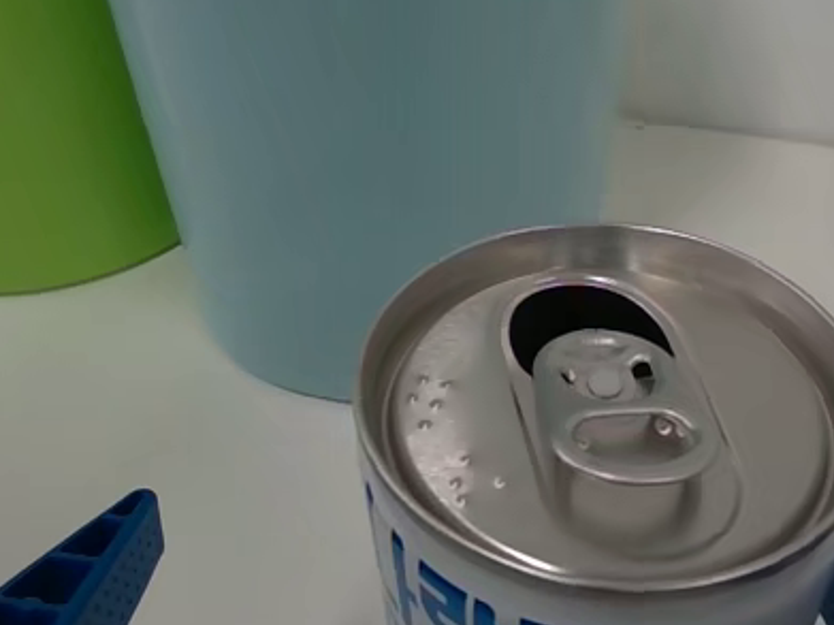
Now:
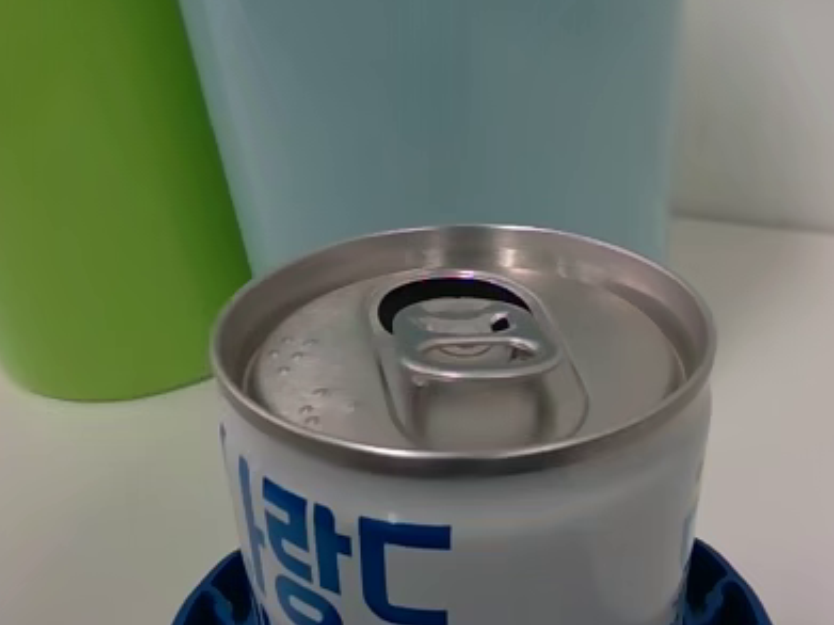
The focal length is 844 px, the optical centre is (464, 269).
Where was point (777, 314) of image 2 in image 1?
[726, 210]
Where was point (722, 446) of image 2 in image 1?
hidden
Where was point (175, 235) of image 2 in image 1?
[69, 107]
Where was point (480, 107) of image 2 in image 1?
out of view
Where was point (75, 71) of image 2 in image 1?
out of view
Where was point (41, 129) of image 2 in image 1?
out of view
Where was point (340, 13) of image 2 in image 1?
out of view
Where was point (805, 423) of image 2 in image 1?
hidden
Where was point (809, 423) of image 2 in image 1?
hidden
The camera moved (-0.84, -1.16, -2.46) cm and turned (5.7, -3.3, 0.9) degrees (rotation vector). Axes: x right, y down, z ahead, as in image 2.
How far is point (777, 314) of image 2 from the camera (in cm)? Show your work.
In image 1: (726, 210)
Lens distortion: small
Without the rotation = (726, 210) rotated by (-5.7, 3.3, -0.9) degrees = (779, 289)
Parallax in y = 289 - 314 = -25 px
Pixels from centre = 289 - 269 = 20 px
Depth = (focal length · move down - pixels from centre · move ahead) / parallax = (844 · (-1.16) - 20 · (-2.46)) / (-25) = (-979.04 - (-49.2)) / (-25) = -929.84 / (-25) = 37.2 cm
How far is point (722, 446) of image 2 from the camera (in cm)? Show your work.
In image 1: hidden, so can't triangulate
Depth ≈ 30.1 cm
